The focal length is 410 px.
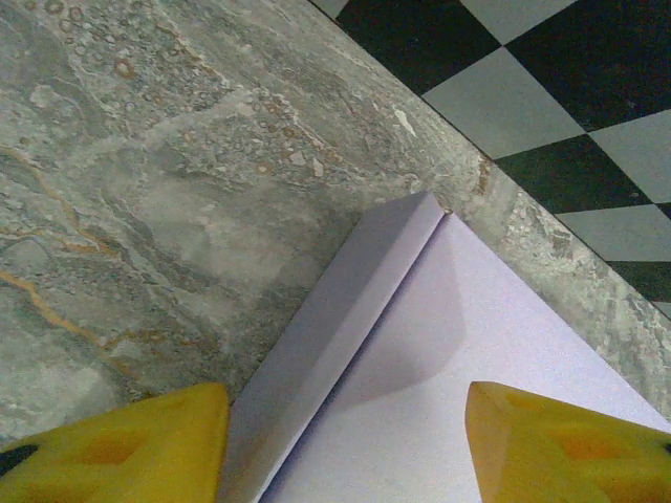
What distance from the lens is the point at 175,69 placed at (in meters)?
0.118

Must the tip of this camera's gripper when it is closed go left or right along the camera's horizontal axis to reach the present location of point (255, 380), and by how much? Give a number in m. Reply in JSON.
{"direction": "left", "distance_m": 0.026}

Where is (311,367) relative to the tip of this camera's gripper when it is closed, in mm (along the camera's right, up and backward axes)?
(-8, 8, -2)

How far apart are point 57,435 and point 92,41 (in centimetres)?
9.9

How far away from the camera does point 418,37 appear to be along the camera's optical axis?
124 mm

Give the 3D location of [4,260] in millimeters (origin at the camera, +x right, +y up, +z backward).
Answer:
(-84, -2, -101)

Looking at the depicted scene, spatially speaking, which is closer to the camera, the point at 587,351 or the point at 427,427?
the point at 427,427

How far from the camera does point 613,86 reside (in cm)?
10.8

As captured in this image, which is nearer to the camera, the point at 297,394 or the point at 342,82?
the point at 297,394

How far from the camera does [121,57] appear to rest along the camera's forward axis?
0.112 m

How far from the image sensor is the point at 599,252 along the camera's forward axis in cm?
18.4

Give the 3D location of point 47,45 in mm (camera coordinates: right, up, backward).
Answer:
(-76, 54, -106)

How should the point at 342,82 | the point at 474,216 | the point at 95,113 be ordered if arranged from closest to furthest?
the point at 95,113, the point at 342,82, the point at 474,216

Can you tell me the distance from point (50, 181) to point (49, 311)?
34 mm

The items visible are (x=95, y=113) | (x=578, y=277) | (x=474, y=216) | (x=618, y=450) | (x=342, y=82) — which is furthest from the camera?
(x=578, y=277)

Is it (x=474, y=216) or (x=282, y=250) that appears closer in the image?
(x=282, y=250)

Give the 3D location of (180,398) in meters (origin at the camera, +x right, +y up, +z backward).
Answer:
(-0.032, -0.029, -0.081)

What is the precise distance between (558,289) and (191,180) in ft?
0.510

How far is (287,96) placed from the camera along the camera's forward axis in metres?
0.131

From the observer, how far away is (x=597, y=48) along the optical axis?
0.100 m

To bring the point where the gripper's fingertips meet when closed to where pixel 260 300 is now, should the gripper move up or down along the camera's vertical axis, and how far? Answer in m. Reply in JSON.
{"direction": "up", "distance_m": 0.020}

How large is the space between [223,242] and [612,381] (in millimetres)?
129

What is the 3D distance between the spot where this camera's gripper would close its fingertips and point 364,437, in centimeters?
0.8

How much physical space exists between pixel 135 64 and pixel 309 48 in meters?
0.053

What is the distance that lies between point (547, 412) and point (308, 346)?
0.181ft

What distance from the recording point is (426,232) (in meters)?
0.103

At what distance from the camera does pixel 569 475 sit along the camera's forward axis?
5.5 cm
